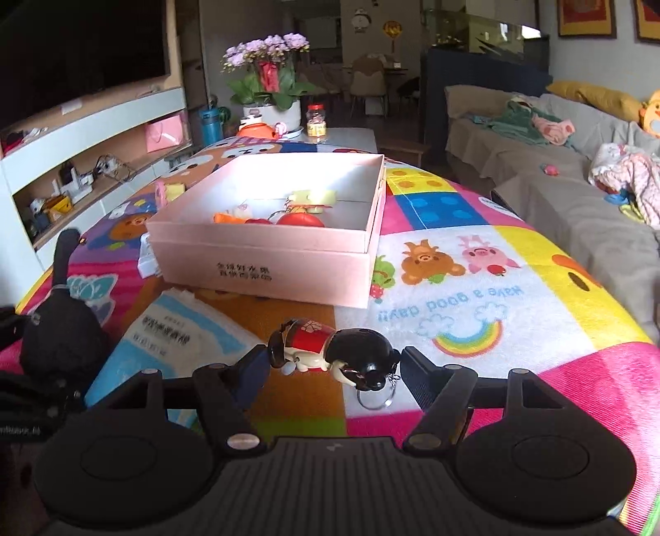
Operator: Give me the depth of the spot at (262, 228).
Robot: 21.6cm
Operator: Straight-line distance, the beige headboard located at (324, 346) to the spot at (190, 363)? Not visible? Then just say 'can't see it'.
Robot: can't see it
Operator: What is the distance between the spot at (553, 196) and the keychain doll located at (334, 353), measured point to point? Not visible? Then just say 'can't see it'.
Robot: 85.3cm
